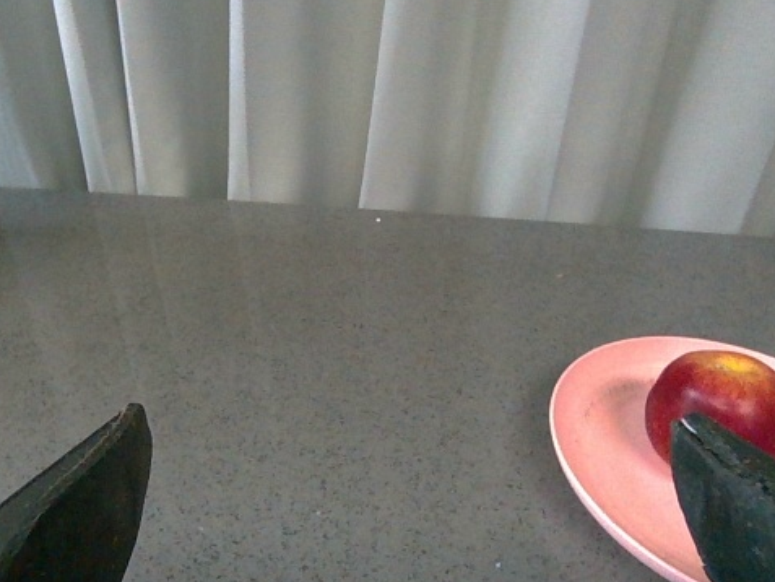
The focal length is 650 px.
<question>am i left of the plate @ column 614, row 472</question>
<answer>yes</answer>
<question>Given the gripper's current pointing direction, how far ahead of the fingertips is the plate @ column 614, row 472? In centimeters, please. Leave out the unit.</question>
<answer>21.7</answer>
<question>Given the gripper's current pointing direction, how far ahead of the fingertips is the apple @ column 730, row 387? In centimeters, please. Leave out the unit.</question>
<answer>21.6</answer>
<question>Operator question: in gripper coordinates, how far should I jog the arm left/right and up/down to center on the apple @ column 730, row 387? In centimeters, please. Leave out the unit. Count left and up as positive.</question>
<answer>(-21.2, -16.1)</answer>
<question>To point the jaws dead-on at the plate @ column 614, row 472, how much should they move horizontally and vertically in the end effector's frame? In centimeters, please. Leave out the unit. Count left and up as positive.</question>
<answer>(-16.1, -22.9)</answer>
